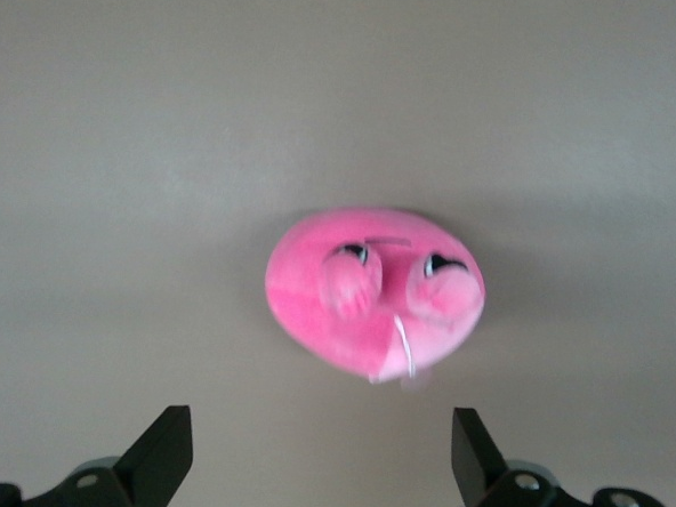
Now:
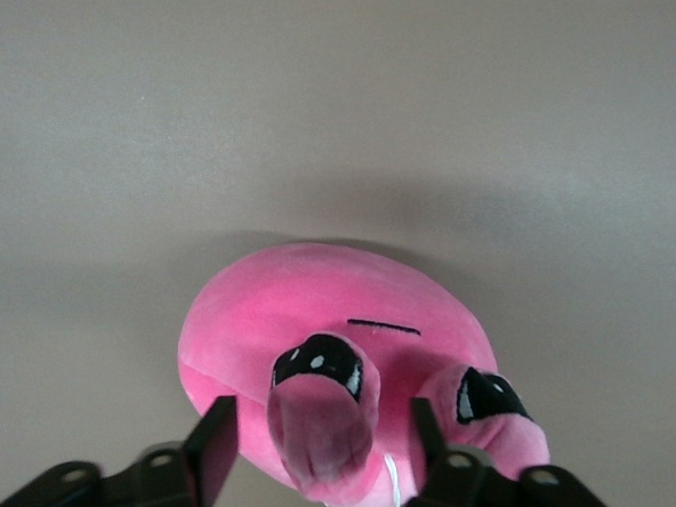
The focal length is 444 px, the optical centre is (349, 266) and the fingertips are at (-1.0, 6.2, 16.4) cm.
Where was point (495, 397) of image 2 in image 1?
[443, 264]
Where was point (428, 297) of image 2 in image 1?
[419, 225]
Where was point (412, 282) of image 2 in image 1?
[409, 219]
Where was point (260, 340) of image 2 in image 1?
[314, 257]
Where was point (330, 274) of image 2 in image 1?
[354, 217]
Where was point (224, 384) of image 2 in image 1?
[294, 292]
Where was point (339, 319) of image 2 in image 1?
[359, 238]
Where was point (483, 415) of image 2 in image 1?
[437, 269]
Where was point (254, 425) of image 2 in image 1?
[314, 316]
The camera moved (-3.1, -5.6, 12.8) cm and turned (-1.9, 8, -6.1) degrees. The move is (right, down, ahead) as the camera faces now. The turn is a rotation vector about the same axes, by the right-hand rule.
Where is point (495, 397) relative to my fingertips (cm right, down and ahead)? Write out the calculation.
In image 1: (443, 264)
Lens distortion: small
Without the rotation = (443, 264) rotated by (1.9, -8, 6.1) degrees = (380, 256)
Disparity in y = 256 - 397 = -141 px
Pixels from centre = 256 - 266 = -10 px
Depth = (focal length * move down - pixels from centre * move ahead) / disparity = (444 * (-5.6) - (-10) * 12.8) / (-141) = (-2486.4 - (-128)) / (-141) = -2358.4 / (-141) = 16.7 cm
Right of the camera = (x - centre x) * depth / focal length = (495 - 349) * 16.7 / 444 = 5.5 cm
Down from the camera = (y - centre y) * depth / focal length = (397 - 266) * 16.7 / 444 = 4.9 cm
Offset = (right, down, depth) - fingertips = (5.5, 4.9, 16.7) - (-1.0, 6.2, 16.4) = (6.5, -1.3, 0.3) cm
Between the fingers? no
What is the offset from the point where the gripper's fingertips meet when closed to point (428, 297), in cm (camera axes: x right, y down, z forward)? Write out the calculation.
In image 1: (419, 225)
Lens distortion: small
Without the rotation = (419, 225) rotated by (1.9, -8, 6.1) degrees = (361, 215)
Disparity in y = 215 - 297 = -82 px
Pixels from centre = 215 - 266 = -51 px
Depth = (focal length * move down - pixels from centre * move ahead) / disparity = (444 * (-5.6) - (-51) * 12.8) / (-82) = (-2486.4 - (-652.8)) / (-82) = -1833.6 / (-82) = 22.4 cm
Right of the camera = (x - centre x) * depth / focal length = (428 - 349) * 22.4 / 444 = 4.0 cm
Down from the camera = (y - centre y) * depth / focal length = (297 - 266) * 22.4 / 444 = 1.6 cm
Offset = (right, down, depth) - fingertips = (4.0, 1.6, 22.4) - (-1.0, 6.2, 16.4) = (5.0, -4.6, 6.0) cm
Between the fingers? no
